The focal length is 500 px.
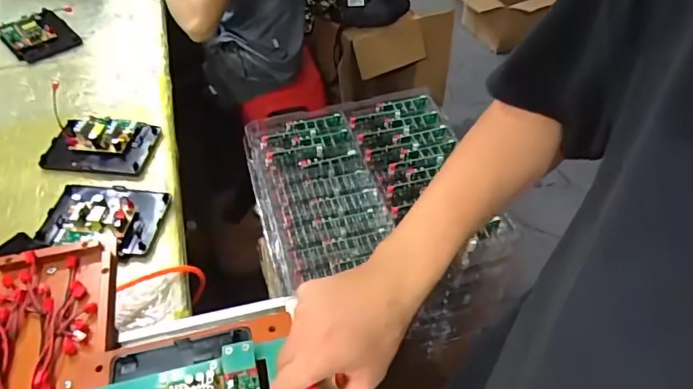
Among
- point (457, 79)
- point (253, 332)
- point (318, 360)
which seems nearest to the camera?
point (318, 360)

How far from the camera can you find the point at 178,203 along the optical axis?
0.853 m

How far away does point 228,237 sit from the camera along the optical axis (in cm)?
141.6

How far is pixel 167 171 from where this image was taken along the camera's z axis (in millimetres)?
859

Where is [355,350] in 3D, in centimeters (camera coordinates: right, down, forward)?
(0.7, 12.3, 39.3)

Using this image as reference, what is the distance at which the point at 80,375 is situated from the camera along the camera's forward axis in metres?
0.503

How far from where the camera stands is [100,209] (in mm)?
785

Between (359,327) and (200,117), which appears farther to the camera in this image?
(200,117)

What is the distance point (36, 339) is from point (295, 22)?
1.111 metres

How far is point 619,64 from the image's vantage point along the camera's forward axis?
29.8 cm

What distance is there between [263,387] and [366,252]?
36.1cm

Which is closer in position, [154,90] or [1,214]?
[1,214]

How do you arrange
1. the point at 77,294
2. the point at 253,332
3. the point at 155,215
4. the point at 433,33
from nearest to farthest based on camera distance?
the point at 253,332, the point at 77,294, the point at 155,215, the point at 433,33

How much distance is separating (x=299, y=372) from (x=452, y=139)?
61.3cm

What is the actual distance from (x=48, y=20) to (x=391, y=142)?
2.810 ft

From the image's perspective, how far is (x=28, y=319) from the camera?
1.768 ft

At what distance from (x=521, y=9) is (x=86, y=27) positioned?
1663mm

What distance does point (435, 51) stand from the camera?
1592 mm

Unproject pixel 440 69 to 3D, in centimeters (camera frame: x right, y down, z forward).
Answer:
(30.7, -41.2, 163.4)

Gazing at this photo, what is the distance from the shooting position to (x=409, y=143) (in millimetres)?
897

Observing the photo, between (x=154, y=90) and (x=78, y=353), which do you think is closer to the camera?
(x=78, y=353)

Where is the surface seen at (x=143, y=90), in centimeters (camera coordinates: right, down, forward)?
(-43.2, -22.3, 106.4)

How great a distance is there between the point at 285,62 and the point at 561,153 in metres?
1.104
